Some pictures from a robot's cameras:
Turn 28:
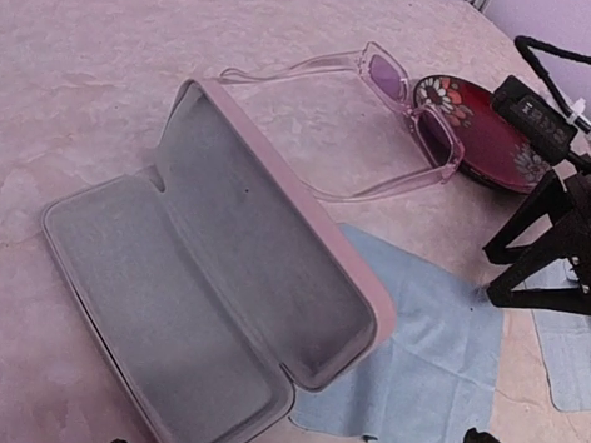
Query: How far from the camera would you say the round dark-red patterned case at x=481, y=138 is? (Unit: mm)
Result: I'd say 397 mm.
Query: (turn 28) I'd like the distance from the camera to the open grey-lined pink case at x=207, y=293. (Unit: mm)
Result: 232 mm or so.
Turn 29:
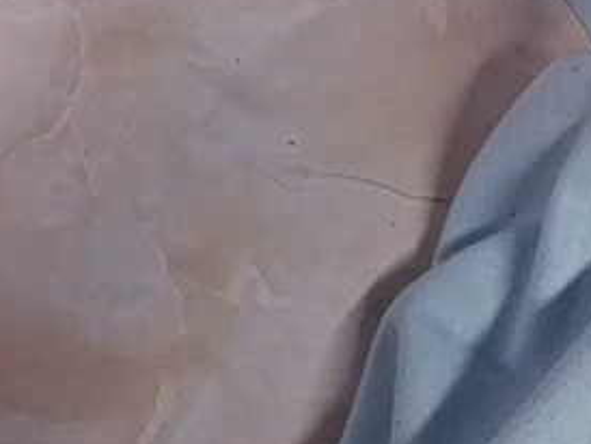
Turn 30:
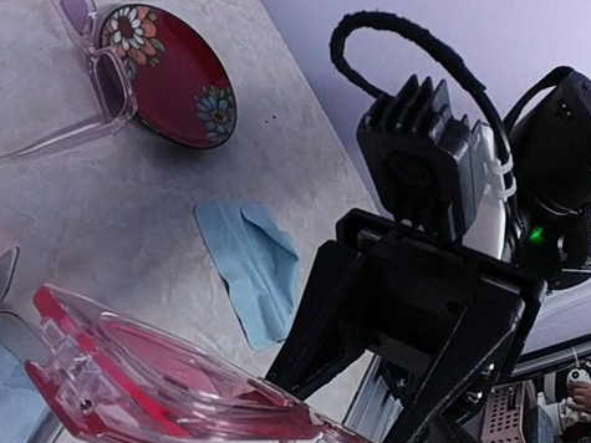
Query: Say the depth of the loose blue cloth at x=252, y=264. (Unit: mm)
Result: The depth is 377 mm.
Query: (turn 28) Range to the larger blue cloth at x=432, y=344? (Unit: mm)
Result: It's roughly 253 mm from the lens.
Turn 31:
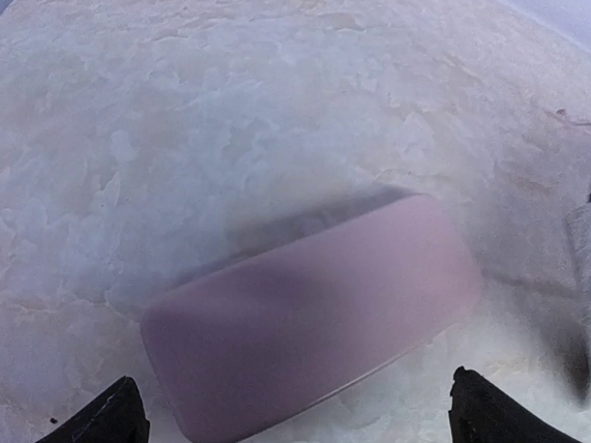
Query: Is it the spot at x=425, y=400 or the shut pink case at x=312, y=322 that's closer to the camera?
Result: That would be the shut pink case at x=312, y=322.
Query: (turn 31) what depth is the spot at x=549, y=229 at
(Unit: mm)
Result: 239 mm.
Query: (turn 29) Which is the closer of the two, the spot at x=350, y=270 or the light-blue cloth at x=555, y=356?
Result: That's the light-blue cloth at x=555, y=356.
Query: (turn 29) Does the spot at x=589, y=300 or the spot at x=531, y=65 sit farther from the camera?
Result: I think the spot at x=531, y=65.
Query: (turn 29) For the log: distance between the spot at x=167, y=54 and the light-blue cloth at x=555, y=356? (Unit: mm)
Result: 107 mm
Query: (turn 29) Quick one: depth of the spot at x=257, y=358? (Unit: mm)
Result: The depth is 145 mm.
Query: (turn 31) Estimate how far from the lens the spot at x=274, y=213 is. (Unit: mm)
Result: It's 201 mm away.
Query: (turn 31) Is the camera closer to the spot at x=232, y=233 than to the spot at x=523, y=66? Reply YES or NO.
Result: YES
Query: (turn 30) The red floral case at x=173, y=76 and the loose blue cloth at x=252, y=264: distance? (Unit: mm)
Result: It's about 188 mm.
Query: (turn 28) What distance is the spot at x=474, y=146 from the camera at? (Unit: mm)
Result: About 383 mm from the camera.
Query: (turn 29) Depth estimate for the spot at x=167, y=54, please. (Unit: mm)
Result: That's 170 mm.
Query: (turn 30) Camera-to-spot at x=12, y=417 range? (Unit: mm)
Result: 178 mm from the camera.
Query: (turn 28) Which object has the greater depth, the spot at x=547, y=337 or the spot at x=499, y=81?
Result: The farther one is the spot at x=499, y=81.
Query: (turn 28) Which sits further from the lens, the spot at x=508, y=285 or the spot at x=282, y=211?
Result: I'd go with the spot at x=508, y=285.
